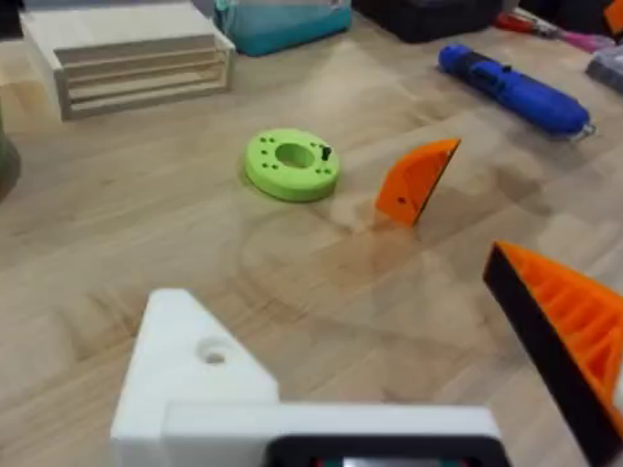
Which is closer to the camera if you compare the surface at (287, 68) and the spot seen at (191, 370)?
the spot seen at (191, 370)

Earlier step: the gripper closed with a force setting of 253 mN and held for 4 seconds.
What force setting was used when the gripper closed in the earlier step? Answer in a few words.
253 mN

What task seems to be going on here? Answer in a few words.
handling small plastic parts

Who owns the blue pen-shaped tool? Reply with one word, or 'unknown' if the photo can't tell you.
Unknown

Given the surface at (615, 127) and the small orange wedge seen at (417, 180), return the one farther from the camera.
the surface at (615, 127)

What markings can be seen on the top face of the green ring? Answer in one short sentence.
It has several small dark holes around its central opening.

